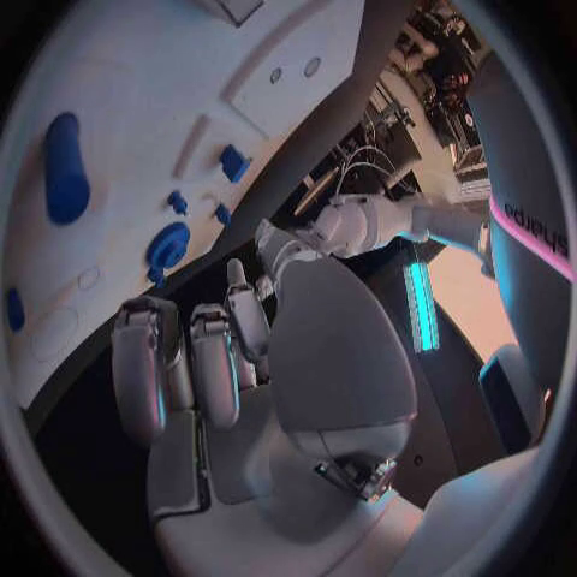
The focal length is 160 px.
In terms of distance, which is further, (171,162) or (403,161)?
(403,161)

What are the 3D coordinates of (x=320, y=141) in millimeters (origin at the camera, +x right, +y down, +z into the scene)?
(91, -296, 337)

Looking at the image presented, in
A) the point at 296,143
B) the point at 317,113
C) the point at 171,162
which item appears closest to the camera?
the point at 171,162

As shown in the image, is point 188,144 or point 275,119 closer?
point 188,144

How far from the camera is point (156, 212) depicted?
0.388 feet

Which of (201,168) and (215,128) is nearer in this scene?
(215,128)

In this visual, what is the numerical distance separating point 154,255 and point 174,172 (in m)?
0.081

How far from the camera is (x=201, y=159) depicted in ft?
0.370

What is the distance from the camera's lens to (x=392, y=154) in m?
0.991

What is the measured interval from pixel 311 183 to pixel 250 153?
1485 mm

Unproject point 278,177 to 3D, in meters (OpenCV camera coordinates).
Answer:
(-0.013, -0.208, 0.343)

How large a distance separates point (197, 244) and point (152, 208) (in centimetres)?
16.0

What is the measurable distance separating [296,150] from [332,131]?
149 millimetres

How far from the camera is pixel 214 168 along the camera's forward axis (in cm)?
13.9

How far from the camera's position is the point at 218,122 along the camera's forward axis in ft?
0.314

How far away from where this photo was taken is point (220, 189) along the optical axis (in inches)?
7.51

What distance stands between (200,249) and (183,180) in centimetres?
18.9

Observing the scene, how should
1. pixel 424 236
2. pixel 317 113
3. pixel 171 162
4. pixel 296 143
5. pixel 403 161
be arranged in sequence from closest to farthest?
pixel 171 162 < pixel 317 113 < pixel 296 143 < pixel 424 236 < pixel 403 161

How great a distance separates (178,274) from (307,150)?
36.4cm

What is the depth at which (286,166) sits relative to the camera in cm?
32.6

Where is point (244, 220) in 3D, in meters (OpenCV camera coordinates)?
(-0.105, -0.146, 0.412)

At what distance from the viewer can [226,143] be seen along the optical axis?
0.406 feet

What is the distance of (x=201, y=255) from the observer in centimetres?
32.1
